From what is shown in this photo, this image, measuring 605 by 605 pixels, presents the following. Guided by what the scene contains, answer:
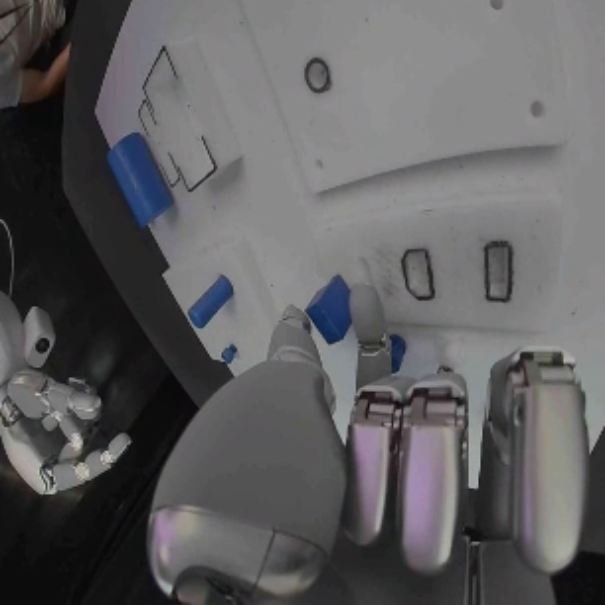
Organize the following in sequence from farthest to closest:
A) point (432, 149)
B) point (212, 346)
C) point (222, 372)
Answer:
point (222, 372)
point (212, 346)
point (432, 149)

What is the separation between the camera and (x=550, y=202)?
0.071 metres

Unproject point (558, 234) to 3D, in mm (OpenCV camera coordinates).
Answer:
(95, -25, 73)

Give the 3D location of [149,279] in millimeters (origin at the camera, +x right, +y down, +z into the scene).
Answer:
(-231, -33, 375)

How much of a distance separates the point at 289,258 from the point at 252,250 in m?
0.033

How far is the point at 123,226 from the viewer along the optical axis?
1.095ft

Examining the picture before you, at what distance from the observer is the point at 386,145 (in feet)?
0.330

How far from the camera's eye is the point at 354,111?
0.101 metres

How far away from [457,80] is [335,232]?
81 mm

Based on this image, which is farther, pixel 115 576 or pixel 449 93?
pixel 115 576

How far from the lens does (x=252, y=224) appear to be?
0.182 m

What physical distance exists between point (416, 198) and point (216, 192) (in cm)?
13.6

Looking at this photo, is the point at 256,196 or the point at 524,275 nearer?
the point at 524,275

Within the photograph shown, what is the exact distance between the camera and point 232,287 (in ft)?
0.690

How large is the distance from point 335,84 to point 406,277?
7.8 centimetres

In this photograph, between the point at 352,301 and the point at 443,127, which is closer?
the point at 443,127

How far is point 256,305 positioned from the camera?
20.8 centimetres

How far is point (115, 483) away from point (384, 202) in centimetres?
142.8

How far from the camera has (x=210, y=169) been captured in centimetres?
14.6

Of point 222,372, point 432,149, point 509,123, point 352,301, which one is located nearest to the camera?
point 509,123

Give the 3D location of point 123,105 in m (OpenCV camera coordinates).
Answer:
(-0.160, -0.145, 0.193)

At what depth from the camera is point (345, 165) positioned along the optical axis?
0.116 meters

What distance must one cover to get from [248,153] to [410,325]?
125 mm
